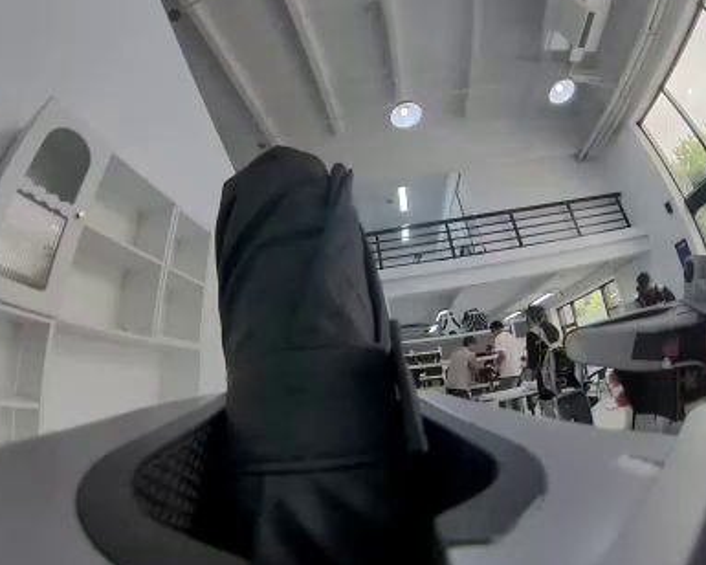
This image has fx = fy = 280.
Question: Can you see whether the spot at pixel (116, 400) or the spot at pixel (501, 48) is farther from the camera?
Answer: The spot at pixel (501, 48)

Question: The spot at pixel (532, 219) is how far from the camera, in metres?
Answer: 4.79 metres

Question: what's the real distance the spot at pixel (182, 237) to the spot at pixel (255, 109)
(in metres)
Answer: 4.71 metres

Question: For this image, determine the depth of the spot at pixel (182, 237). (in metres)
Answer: 1.32 metres

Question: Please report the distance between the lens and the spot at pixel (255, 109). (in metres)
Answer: 4.64 metres

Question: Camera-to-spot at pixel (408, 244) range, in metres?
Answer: 5.22 metres

